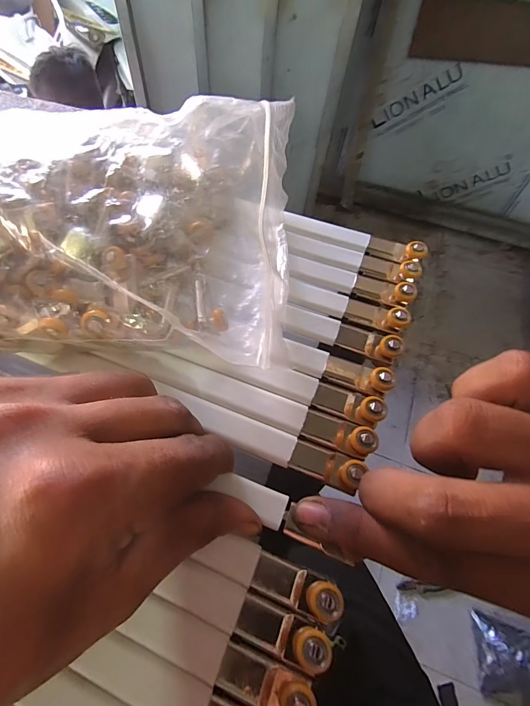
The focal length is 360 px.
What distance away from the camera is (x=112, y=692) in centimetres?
12.4

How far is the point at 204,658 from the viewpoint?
131mm

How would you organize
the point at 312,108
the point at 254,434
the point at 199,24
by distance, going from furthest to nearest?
the point at 312,108, the point at 199,24, the point at 254,434

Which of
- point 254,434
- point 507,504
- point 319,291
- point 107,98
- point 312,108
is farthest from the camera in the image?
point 107,98

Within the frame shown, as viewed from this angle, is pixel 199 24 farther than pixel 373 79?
No

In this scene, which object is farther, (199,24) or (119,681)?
(199,24)

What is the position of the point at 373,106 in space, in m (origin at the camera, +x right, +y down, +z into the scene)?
(0.400, -0.928, 1.425)

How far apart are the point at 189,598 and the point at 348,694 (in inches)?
17.53

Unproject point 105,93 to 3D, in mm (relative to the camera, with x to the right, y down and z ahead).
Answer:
(-654, -1047, 1431)

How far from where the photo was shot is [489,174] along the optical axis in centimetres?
152.5

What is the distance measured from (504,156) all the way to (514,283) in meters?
0.510

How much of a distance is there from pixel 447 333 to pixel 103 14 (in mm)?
1727

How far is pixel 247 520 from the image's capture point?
151 millimetres

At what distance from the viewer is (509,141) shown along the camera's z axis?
1.386 m

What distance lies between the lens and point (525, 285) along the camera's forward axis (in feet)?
5.281

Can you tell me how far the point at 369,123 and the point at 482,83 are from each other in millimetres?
370

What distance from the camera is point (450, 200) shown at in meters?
1.600

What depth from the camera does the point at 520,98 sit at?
1.264 m

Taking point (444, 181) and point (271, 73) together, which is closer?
point (271, 73)

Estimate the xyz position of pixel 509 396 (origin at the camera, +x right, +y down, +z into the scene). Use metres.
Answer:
(0.086, 0.016, 0.134)

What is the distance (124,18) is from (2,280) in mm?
1333

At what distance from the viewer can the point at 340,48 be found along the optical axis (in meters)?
1.107

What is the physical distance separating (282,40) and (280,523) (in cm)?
134.4
